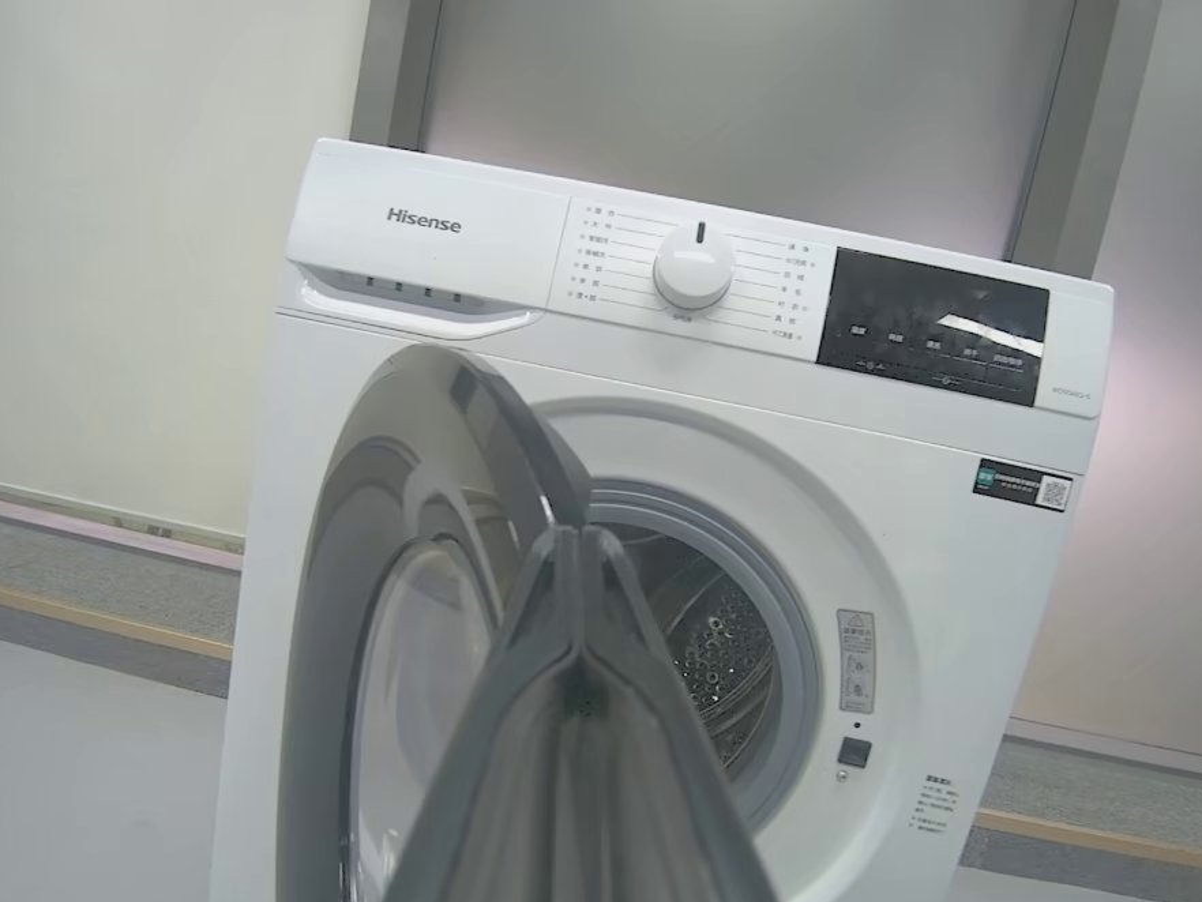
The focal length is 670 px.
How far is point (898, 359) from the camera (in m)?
0.445
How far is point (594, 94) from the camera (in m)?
1.242
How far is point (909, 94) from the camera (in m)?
1.169
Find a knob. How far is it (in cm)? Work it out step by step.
Position in the image: (692, 263)
Endpoints: (694, 224), (694, 309)
Apparent size = 309 − 224 = 85 px
Actual size ≈ 5.5 cm
Depth = focal length × actual size ÷ apparent size = 670 × 5.5 ÷ 85 = 43.4 cm
